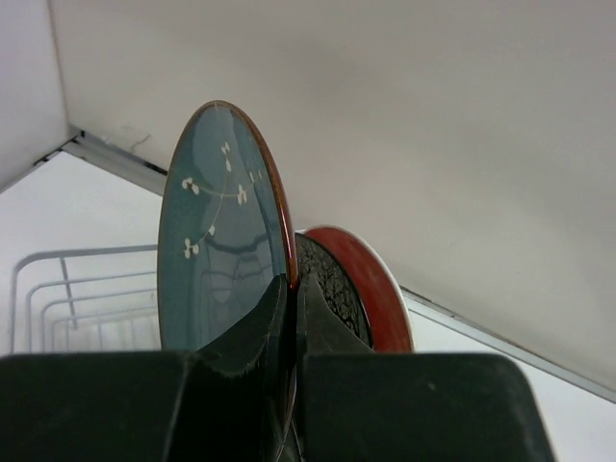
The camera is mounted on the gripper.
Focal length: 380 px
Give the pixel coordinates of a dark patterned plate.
(337, 284)

